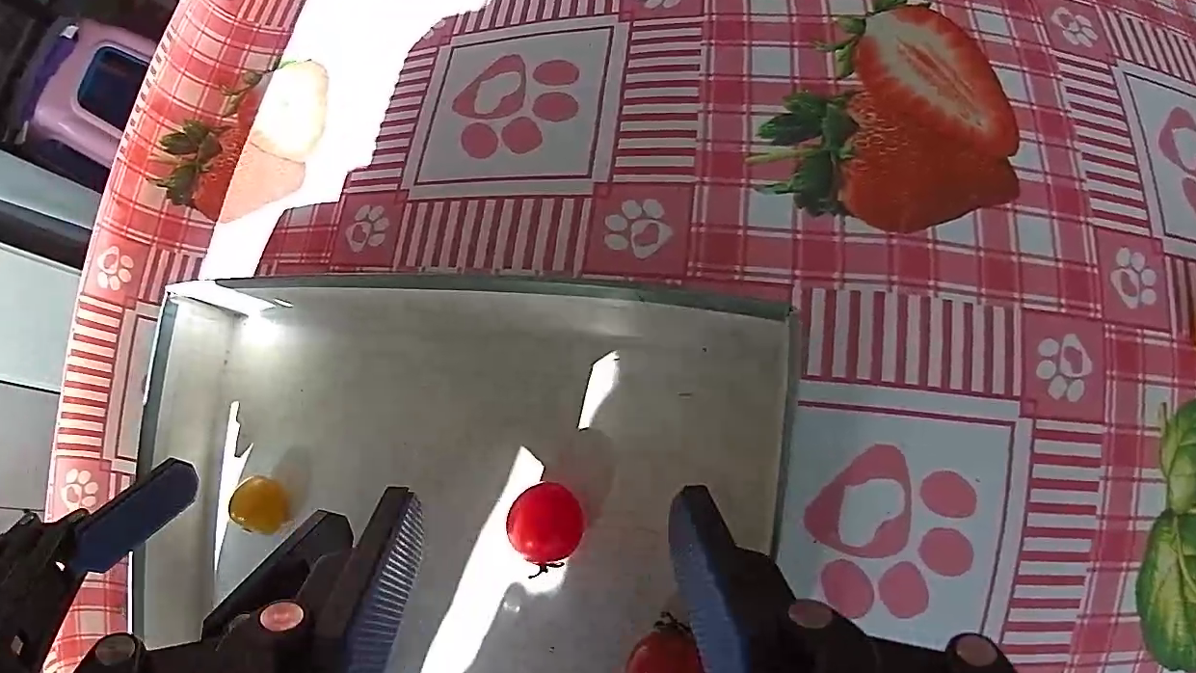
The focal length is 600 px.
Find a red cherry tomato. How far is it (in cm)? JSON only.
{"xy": [544, 523], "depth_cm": 14.1}
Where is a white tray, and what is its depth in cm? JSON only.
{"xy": [448, 388], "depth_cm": 17.3}
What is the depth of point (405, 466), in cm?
17.4
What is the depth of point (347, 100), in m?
0.222
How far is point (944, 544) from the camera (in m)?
0.118
